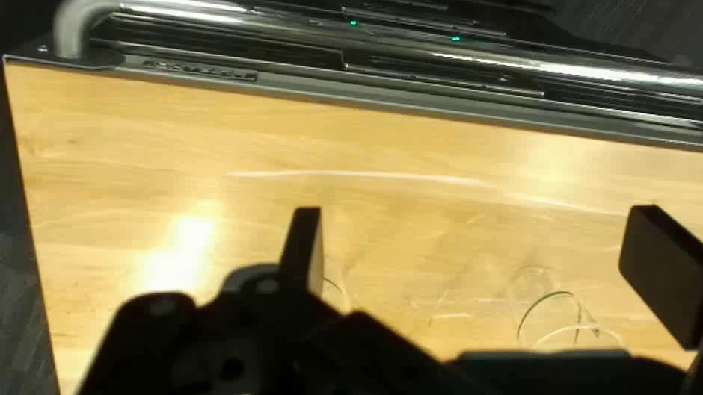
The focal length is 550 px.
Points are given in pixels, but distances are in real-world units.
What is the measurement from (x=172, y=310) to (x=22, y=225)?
5.572 feet

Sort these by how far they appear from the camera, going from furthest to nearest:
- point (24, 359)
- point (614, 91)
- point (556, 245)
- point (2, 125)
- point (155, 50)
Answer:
point (24, 359)
point (2, 125)
point (556, 245)
point (614, 91)
point (155, 50)

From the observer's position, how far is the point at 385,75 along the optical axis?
0.472m

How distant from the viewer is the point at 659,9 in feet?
4.175

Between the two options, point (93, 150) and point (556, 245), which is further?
point (556, 245)

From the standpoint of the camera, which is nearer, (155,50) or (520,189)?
(155,50)

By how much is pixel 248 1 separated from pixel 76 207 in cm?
23.1

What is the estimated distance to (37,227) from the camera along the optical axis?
0.500 meters

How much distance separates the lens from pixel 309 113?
45.2 centimetres

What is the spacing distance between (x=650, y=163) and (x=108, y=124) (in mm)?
469

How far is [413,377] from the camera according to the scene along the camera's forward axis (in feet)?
0.263

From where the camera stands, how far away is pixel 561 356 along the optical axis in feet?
0.306

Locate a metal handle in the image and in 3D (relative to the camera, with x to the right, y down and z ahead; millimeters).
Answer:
[427, 48], at (65, -128, 469)

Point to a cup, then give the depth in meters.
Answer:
(551, 316), 0.573 meters

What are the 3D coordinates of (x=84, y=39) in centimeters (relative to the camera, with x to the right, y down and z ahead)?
(-20.4, -12.2, 43.9)

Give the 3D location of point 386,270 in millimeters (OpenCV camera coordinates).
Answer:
(34, 71, 532)

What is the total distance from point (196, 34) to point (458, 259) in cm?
31.0

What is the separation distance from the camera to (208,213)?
49.7cm

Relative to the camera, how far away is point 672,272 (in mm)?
131
